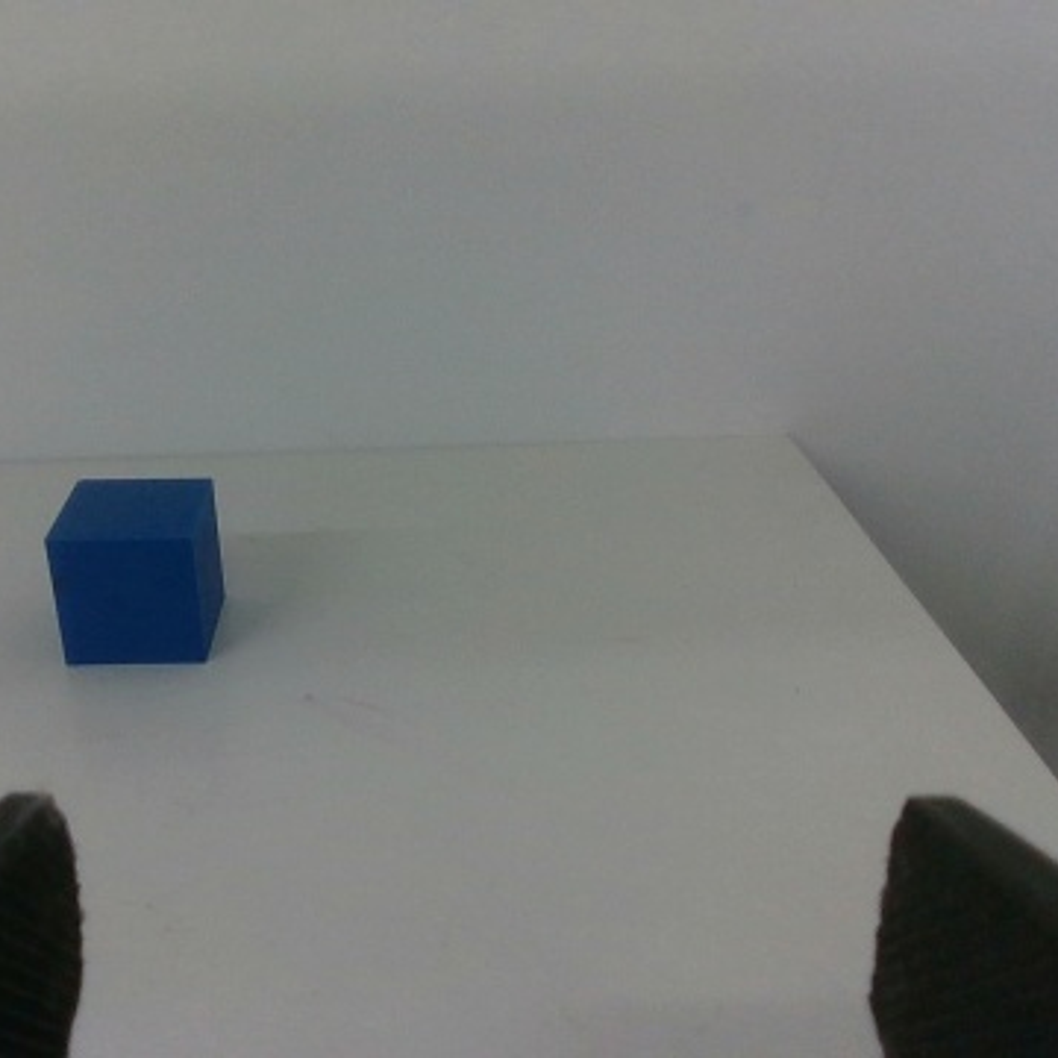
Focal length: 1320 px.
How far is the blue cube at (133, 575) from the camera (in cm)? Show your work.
True span ≈ 6.9 cm
Endpoints: (131, 479), (136, 661)
Apparent span = √((136 − 131)² + (661 − 479)²) = 182 px
Depth = focal length × true span / apparent span = 1320 × 6.9 / 182 = 50.0 cm
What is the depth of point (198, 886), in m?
0.365
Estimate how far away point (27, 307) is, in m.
0.627
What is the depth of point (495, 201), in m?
0.605
